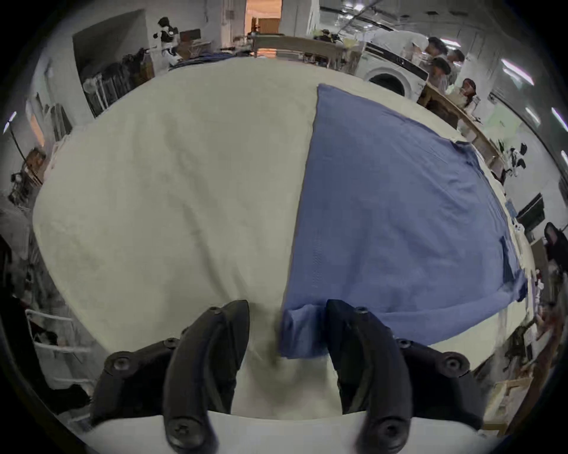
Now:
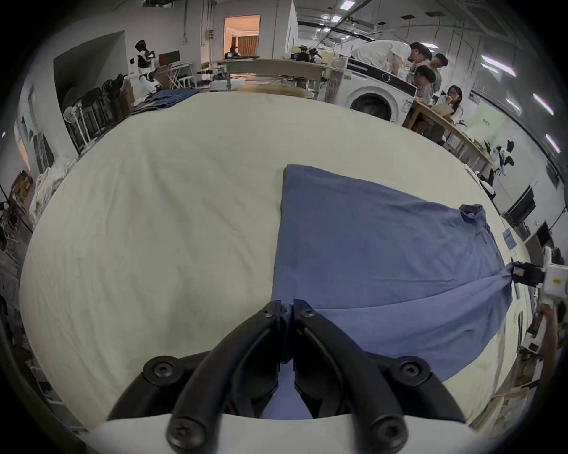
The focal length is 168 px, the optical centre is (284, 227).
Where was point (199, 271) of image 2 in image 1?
[270, 105]
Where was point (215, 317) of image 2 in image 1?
[281, 117]
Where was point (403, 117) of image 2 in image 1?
[415, 98]
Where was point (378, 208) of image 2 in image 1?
[380, 111]
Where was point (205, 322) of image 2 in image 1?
[274, 118]
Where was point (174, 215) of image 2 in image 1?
[248, 91]
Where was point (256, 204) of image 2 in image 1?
[303, 93]
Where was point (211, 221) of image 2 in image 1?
[275, 94]
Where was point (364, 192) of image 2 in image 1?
[371, 104]
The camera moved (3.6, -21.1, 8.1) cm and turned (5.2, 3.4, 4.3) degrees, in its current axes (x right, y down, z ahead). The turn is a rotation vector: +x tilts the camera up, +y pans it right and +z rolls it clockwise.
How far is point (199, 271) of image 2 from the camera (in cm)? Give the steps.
In image 1: (270, 105)
Lens distortion: too large to triangulate
Depth by eye ≈ 15.0 cm
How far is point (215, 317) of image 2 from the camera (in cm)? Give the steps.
In image 1: (281, 117)
Lens distortion: too large to triangulate
Depth by eye ≈ 13.0 cm
